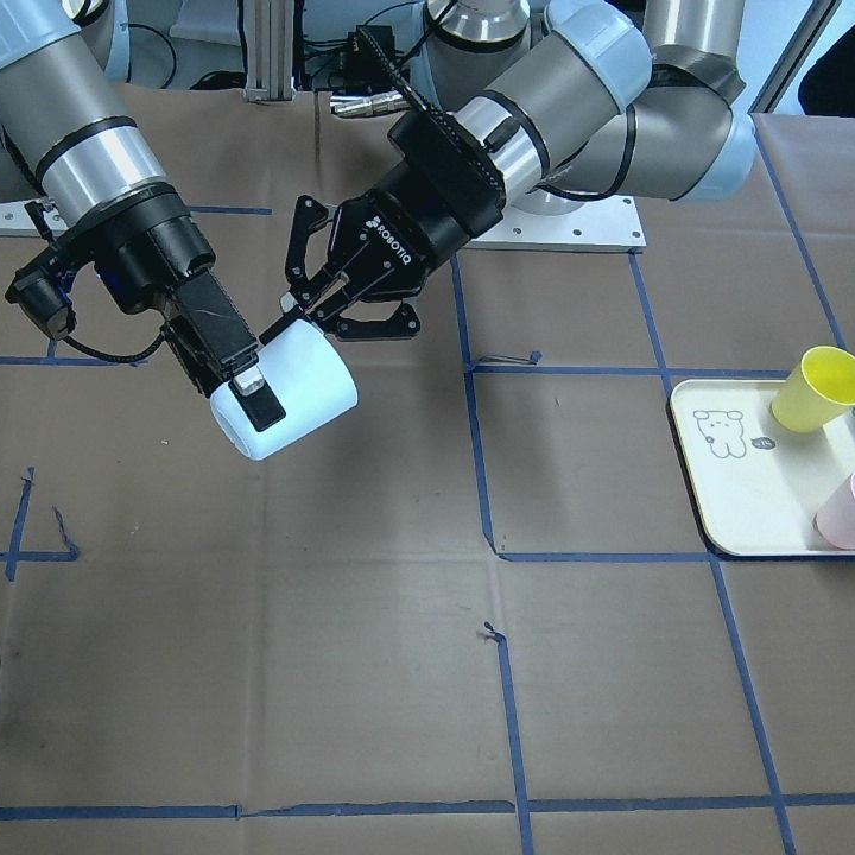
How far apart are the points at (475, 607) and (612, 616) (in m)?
0.140
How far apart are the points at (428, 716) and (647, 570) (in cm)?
28.4
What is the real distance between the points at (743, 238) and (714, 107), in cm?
50.8
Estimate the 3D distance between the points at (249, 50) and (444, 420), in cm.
58.6
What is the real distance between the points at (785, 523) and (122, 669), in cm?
71.5
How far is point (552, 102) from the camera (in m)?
0.560
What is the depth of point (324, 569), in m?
0.851
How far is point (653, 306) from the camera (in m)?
1.041
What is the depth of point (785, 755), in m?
0.776
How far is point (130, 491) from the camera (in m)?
0.886
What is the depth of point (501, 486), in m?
0.909
